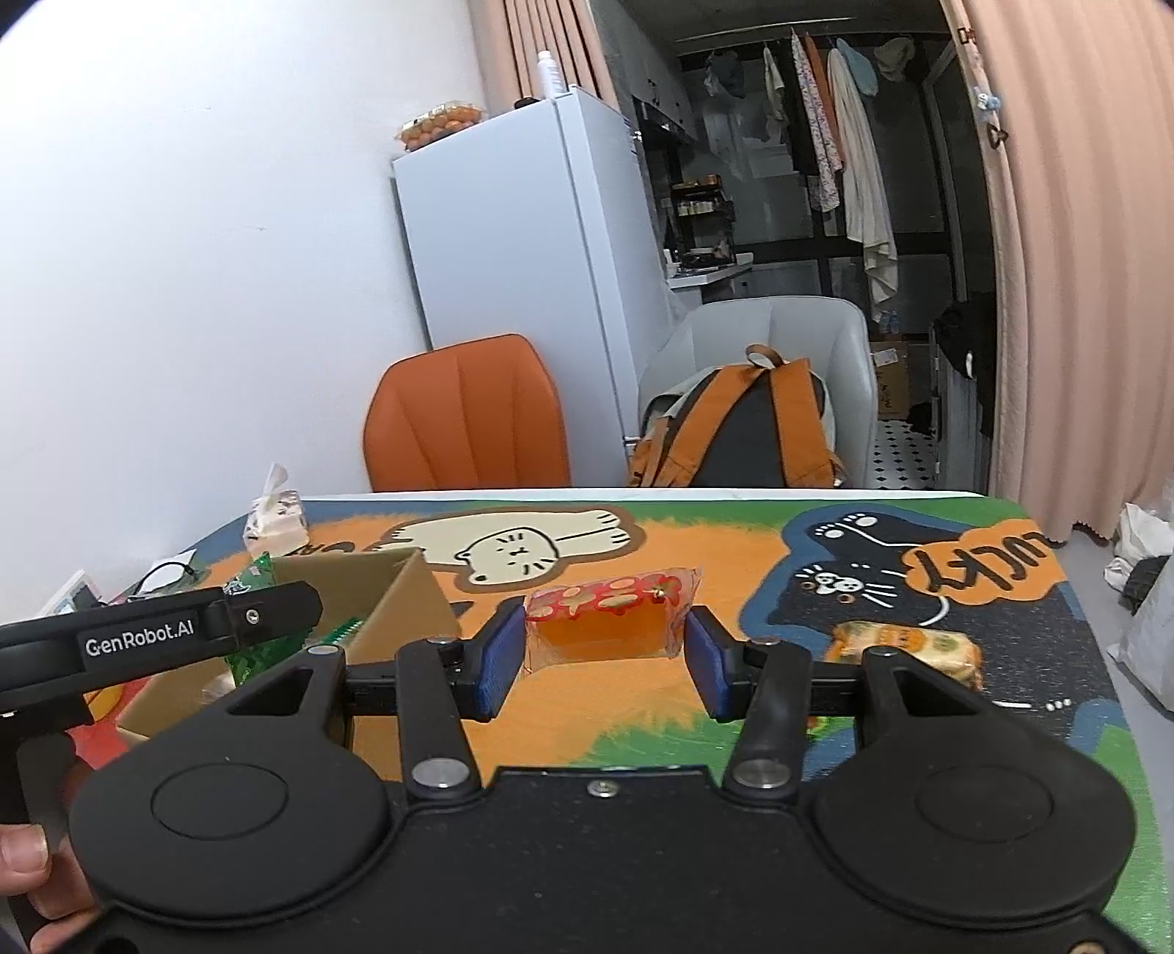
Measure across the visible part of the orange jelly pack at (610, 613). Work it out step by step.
True size: about 2.1 cm
Opposite edges: (607, 579), (616, 659)
Apparent size = sqrt((616 - 607)^2 + (659 - 579)^2) = 81 px
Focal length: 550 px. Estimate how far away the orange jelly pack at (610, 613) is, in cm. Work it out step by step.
Distance = focal length * true size / apparent size = 550 * 2.1 / 81 = 14.3 cm
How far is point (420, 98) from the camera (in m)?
1.274
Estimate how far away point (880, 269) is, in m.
2.183
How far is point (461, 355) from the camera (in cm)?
126.2
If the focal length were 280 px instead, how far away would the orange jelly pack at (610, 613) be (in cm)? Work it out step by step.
Distance = focal length * true size / apparent size = 280 * 2.1 / 81 = 7.3 cm
